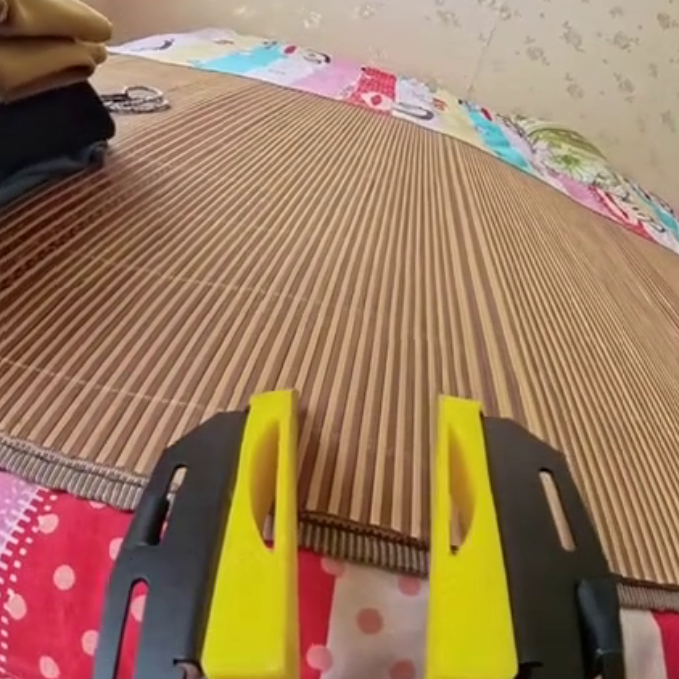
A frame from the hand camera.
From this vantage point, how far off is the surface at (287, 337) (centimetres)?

24.4 centimetres

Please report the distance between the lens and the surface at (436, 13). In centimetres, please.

132.0 centimetres

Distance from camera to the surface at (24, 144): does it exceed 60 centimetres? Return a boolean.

false

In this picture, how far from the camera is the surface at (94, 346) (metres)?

0.208 metres

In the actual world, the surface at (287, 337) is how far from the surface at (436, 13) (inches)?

62.4 inches

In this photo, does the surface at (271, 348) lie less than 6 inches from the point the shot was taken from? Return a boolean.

false

